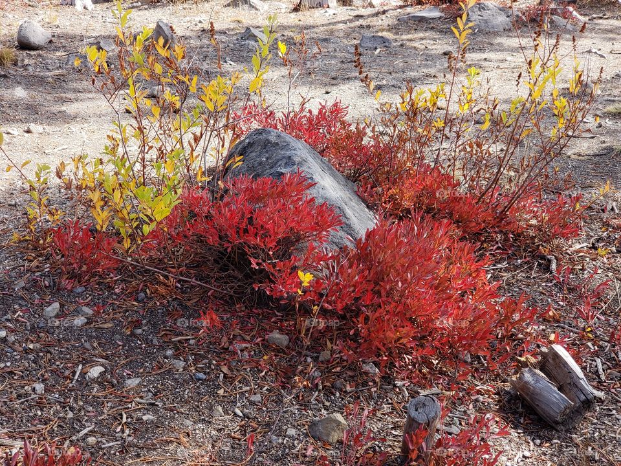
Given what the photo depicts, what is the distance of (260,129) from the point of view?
3.82 meters

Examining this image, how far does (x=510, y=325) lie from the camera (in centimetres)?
289

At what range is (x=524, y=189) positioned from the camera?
384 centimetres

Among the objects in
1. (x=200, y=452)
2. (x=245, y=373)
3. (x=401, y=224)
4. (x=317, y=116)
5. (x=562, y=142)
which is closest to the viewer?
(x=200, y=452)

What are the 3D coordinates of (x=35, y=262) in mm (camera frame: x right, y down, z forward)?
(-1697, 181, 3158)

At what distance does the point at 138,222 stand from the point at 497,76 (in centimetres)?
668

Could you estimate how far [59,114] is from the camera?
6203 mm

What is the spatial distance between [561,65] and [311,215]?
7.71 metres

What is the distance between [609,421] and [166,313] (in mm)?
2442

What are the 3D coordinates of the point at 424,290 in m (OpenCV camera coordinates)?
(0.60, 0.30, 2.69)

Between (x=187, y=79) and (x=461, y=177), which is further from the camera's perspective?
(x=461, y=177)

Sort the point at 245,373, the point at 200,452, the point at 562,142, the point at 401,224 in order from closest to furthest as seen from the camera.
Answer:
1. the point at 200,452
2. the point at 245,373
3. the point at 401,224
4. the point at 562,142

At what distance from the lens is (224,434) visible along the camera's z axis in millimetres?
2342

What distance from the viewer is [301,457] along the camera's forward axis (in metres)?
2.27

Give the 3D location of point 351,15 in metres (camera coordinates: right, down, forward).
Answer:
(0.92, -4.84, 11.42)

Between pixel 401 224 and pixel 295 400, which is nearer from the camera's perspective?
pixel 295 400

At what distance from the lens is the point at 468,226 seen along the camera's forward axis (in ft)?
12.6

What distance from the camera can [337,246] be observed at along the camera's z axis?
10.4 feet

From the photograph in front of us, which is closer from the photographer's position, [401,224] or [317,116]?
[401,224]

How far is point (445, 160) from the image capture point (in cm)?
467

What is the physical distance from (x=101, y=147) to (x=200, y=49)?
157 inches

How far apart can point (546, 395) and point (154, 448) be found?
1871 millimetres

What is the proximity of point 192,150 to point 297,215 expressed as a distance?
71cm
